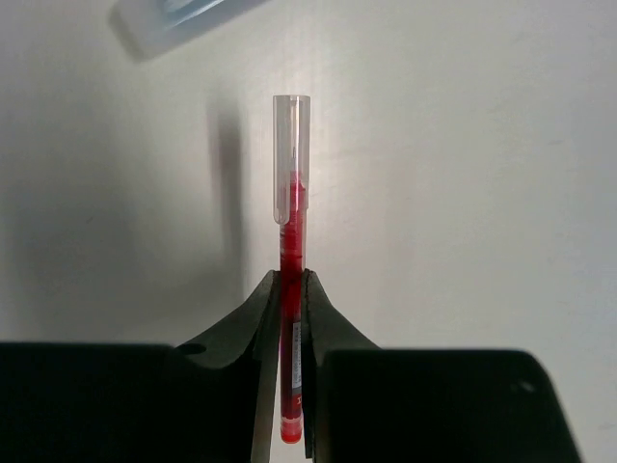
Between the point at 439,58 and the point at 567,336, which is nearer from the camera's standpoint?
the point at 439,58

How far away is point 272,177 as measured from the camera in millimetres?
198

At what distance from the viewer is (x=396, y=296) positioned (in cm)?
23.7

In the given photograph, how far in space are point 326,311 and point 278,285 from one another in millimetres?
31

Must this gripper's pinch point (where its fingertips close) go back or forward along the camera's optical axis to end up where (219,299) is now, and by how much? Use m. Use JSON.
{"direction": "forward", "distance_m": 0.055}

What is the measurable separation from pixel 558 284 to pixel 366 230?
16.5 cm

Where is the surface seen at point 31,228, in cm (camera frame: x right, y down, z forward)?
(-12.8, -0.4, 17.2)

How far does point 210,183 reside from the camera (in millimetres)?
190

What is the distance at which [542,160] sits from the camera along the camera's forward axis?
0.806 feet

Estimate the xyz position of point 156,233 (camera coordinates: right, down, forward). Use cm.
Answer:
(-7.6, -0.2, 18.8)

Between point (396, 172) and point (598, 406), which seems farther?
point (598, 406)

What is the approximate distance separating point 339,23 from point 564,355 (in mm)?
294

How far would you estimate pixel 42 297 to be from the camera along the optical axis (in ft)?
0.589

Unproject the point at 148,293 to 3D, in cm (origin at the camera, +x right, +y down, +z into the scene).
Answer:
(-8.2, 2.9, 19.3)

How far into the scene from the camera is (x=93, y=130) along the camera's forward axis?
0.170 meters

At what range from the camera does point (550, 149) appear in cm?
24.6

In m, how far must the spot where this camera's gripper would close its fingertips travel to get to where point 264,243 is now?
0.060

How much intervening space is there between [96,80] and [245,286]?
121 millimetres

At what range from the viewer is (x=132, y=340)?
19.6 cm

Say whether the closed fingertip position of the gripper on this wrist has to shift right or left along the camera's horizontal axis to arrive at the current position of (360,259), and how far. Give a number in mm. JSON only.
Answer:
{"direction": "right", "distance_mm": 37}

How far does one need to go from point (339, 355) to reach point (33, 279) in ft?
0.642

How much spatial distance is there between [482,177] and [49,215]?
23.9 cm

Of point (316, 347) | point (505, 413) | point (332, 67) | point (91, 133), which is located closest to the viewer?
point (505, 413)

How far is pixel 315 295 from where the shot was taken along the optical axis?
0.114 meters

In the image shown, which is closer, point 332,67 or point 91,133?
point 91,133

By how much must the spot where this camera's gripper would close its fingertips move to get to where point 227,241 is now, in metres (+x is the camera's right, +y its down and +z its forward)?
(-0.037, -0.014, 0.049)

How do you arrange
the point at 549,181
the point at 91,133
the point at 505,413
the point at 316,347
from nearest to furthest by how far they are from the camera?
the point at 505,413 → the point at 316,347 → the point at 91,133 → the point at 549,181
